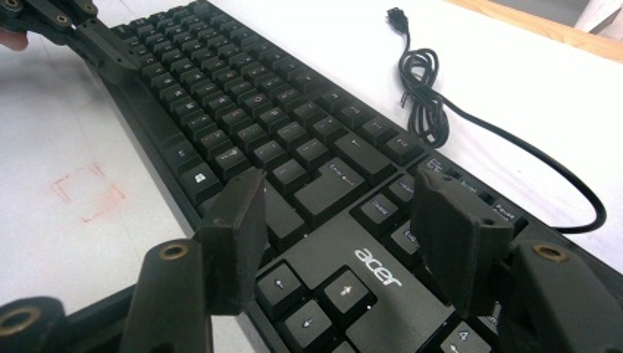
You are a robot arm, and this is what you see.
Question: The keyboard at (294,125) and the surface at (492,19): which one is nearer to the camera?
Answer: The keyboard at (294,125) is closest.

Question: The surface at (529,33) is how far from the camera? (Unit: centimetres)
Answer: Around 31.8 centimetres.

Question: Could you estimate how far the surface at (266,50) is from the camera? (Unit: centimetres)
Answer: Estimated at 24.9 centimetres.

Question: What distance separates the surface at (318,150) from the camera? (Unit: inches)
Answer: 6.9 inches, roughly.

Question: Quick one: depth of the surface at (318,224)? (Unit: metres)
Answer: Depth: 0.150 metres.

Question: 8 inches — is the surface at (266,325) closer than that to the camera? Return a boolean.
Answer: true

